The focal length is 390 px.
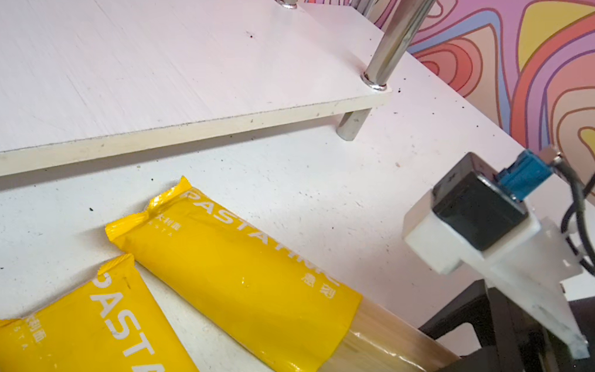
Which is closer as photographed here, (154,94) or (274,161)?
(154,94)

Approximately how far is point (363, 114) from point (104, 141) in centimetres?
30.2

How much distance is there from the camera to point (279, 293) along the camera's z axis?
0.797ft

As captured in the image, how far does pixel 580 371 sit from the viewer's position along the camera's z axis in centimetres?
19.4

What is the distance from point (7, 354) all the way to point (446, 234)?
21.6 cm

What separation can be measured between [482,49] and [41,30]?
72.1 cm

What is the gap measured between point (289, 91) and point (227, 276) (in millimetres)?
180

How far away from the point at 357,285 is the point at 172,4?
300 mm

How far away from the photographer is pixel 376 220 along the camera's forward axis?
1.304 ft

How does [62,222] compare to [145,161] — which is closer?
[62,222]

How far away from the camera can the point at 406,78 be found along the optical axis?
702 millimetres

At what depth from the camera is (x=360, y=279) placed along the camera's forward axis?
13.07 inches

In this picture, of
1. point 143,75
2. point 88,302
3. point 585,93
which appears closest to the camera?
point 88,302

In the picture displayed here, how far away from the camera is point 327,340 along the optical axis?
237 millimetres

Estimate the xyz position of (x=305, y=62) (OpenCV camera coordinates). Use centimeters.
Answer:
(0.5, -11.4, 41.7)

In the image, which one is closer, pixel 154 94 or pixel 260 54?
pixel 154 94

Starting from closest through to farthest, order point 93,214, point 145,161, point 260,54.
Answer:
point 93,214 < point 145,161 < point 260,54

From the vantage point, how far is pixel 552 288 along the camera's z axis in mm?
194

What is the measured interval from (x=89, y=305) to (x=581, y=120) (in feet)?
2.471

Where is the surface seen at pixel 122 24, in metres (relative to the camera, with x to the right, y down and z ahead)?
(-0.147, -0.124, 0.327)

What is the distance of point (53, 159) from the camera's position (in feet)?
0.704

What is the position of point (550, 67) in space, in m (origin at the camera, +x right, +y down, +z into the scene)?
(0.396, -0.170, 0.710)

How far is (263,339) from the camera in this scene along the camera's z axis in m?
0.238
